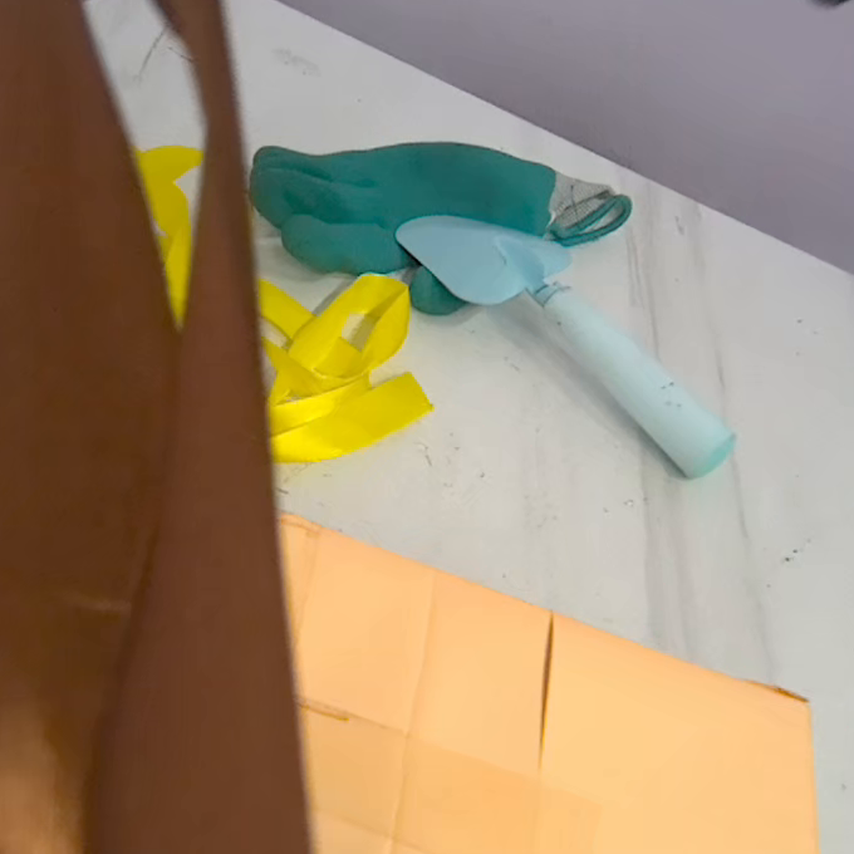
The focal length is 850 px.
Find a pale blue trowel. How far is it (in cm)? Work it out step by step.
Location: (491, 263)
Edges: (439, 216), (733, 445)
Span in the image = √((733 − 439)² + (445 − 216)²) = 373 px
Actual span ≈ 18.6 cm
Depth = focal length × actual span / span in the image = 850 × 18.6 / 373 = 42.4 cm
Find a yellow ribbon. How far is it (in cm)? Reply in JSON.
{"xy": [332, 415], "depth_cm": 35.5}
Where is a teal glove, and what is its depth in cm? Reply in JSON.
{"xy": [332, 200], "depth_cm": 42.9}
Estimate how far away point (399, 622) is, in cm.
16.9
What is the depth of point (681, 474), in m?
0.383
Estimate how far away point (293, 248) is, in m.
0.411
